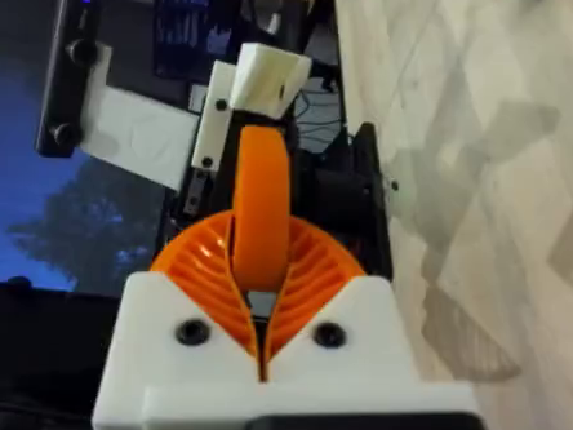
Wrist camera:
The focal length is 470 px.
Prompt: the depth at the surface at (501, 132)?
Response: Close to 32.8 cm.

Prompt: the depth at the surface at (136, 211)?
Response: Close to 251.5 cm.

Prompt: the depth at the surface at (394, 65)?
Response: Close to 51.9 cm.

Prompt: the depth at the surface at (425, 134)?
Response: Close to 42.8 cm.

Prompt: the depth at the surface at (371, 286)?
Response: Close to 15.7 cm.

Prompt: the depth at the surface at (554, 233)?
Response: Close to 27.1 cm.

